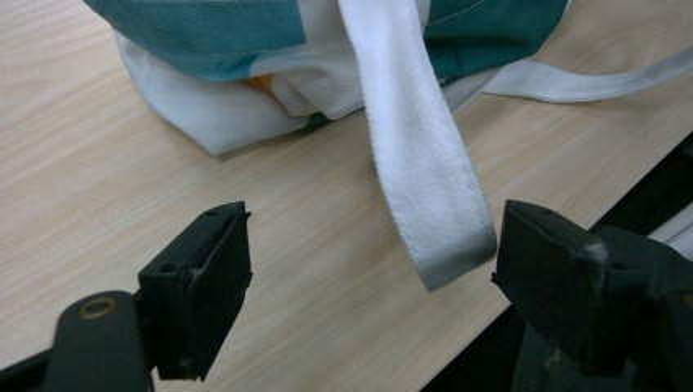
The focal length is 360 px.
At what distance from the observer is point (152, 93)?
0.179 metres

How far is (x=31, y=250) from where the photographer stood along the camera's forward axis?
158mm

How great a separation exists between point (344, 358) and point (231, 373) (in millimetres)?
48

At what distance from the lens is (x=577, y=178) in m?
0.200

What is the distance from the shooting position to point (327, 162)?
18.9 cm

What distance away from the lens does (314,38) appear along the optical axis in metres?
0.133

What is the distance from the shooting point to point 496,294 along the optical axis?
170mm

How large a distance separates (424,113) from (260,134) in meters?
0.104

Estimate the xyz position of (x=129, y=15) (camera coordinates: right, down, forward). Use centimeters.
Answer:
(-7.1, -6.0, 11.6)

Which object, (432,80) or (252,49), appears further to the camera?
(252,49)

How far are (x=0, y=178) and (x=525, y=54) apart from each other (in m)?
0.275

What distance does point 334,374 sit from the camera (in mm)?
151

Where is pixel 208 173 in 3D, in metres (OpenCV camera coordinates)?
(-0.071, -0.011, 0.181)

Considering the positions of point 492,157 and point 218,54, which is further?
point 492,157

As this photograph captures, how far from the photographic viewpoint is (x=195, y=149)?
18.5 cm

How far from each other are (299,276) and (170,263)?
103 mm

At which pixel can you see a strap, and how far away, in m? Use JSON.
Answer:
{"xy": [424, 178], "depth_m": 0.099}

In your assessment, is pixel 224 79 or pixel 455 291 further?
pixel 455 291
